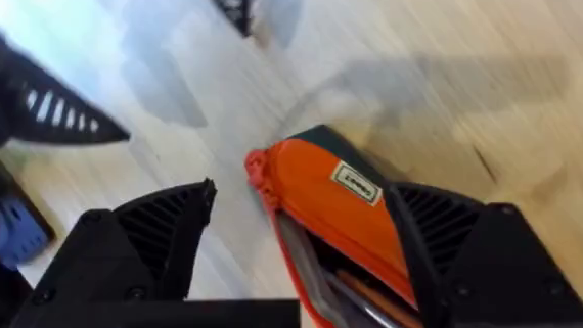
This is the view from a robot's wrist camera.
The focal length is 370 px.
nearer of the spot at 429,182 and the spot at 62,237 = The spot at 429,182
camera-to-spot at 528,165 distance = 11.1 inches
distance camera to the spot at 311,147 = 10.7 inches
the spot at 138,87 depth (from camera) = 13.2 inches
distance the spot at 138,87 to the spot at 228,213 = 5.5 inches
